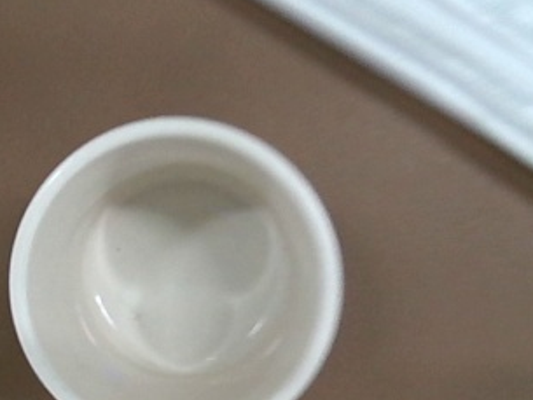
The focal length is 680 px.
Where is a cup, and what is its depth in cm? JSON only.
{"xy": [175, 280], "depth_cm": 26.0}
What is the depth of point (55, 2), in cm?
27.8
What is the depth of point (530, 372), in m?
0.274
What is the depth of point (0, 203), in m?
0.283
